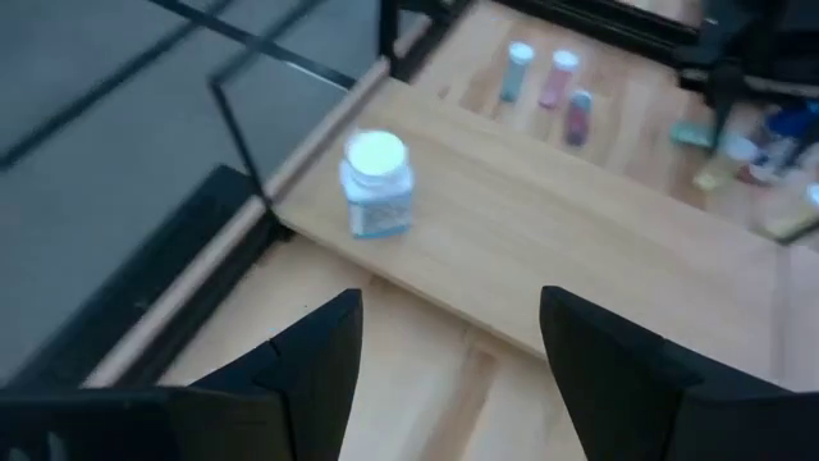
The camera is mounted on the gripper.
**If we want the white bottle at (374,168) and the pink bottle at (564,58) less likely to touch, which way should the white bottle at (374,168) be nudged sideways in the picture, right or left?
Options: left | right**
left

**If the pink bottle at (564,58) were stacked directly on top of the white bottle at (374,168), which way would the pink bottle at (564,58) have to shift sideways in the image: right or left?
Options: left | right**
left

**If this scene were split into depth-ordered layers for compositing, would the layer for the pink bottle at (564,58) sit below the layer for the white bottle at (374,168)?
Options: no | yes**
yes

